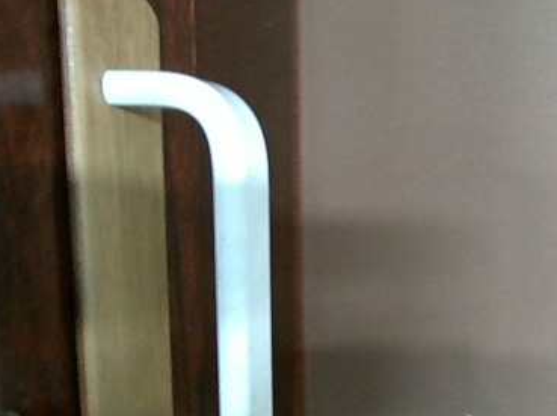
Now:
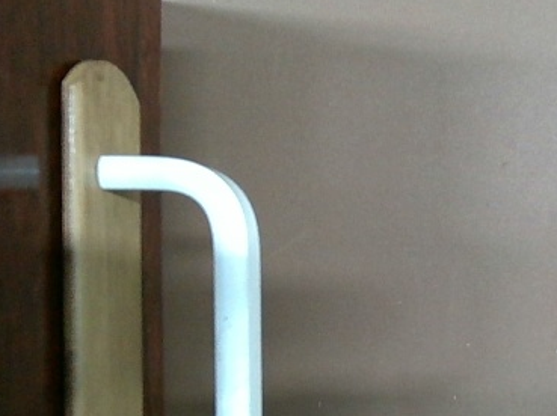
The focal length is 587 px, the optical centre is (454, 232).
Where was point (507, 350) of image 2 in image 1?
out of view
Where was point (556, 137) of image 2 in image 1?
out of view
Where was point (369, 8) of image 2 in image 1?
out of view
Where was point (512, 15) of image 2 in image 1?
out of view
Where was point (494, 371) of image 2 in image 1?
out of view
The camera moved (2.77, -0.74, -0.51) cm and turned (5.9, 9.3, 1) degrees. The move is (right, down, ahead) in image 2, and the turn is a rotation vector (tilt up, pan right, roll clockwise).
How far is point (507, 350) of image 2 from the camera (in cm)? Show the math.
In image 1: out of view, so can't triangulate
Estimated depth: about 27.8 cm
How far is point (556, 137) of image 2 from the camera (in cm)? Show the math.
In image 1: out of view, so can't triangulate
Estimated depth: about 27.7 cm
